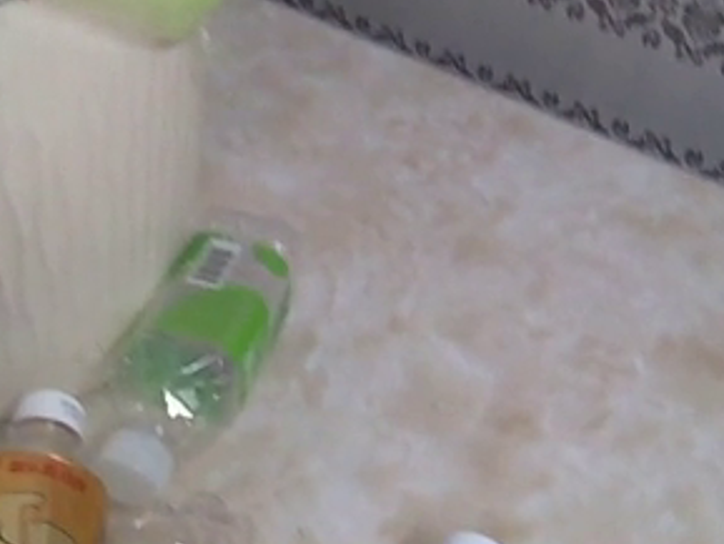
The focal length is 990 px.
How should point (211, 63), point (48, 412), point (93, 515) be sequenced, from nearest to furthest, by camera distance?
point (93, 515) → point (48, 412) → point (211, 63)

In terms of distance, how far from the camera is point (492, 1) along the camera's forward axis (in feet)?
2.537

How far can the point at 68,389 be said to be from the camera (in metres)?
0.469

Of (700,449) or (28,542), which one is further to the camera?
(700,449)

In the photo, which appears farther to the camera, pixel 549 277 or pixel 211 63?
pixel 211 63

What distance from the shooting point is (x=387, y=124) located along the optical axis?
0.682m

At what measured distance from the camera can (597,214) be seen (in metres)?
0.633

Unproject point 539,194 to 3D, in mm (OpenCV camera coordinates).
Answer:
(114, -50, 640)

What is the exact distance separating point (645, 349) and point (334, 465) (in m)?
0.192

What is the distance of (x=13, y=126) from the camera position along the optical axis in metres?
0.350

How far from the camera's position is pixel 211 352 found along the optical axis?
439 mm

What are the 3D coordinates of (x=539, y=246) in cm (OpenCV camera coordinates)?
(10.7, -1.5, 60.3)

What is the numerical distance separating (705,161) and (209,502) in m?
0.514

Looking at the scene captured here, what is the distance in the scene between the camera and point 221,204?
0.601 metres

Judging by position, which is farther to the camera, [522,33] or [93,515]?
[522,33]

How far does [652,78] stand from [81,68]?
1.648 ft

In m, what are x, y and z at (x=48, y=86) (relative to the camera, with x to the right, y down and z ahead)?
(-0.112, -0.066, 0.347)

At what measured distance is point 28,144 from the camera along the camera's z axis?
35.9 centimetres

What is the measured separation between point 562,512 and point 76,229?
0.255m

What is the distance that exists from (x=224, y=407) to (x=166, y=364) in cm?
3.5

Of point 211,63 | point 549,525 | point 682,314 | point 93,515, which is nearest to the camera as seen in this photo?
point 93,515

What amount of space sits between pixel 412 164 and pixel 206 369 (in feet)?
0.861

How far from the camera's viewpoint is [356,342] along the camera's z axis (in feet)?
1.730
